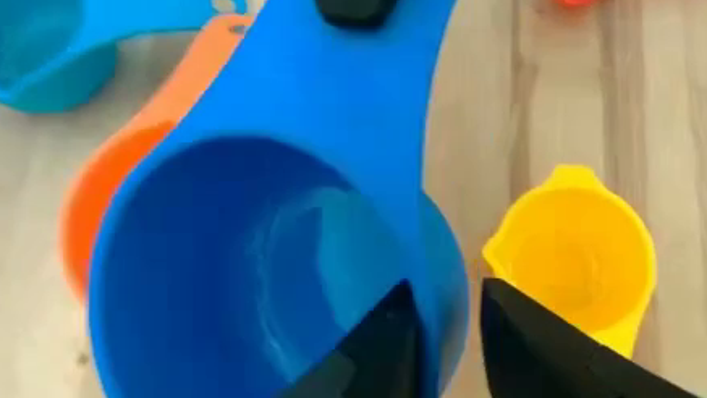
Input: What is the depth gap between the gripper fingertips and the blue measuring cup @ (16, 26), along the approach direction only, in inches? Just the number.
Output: 6.9
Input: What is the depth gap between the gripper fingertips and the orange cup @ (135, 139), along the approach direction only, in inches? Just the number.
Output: 3.9
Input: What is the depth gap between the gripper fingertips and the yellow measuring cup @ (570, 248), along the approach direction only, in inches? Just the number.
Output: 5.2
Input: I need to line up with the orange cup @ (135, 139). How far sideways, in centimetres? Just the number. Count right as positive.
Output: -11.2
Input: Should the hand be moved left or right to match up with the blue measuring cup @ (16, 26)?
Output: left
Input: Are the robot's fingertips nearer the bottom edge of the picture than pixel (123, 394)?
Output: no
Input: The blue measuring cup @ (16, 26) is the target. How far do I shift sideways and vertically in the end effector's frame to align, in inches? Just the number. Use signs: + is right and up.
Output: -7.9, 2.3
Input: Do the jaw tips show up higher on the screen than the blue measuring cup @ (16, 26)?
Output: no
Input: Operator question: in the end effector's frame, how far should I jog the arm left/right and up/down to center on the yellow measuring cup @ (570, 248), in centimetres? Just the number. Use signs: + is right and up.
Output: 6.9, -4.3
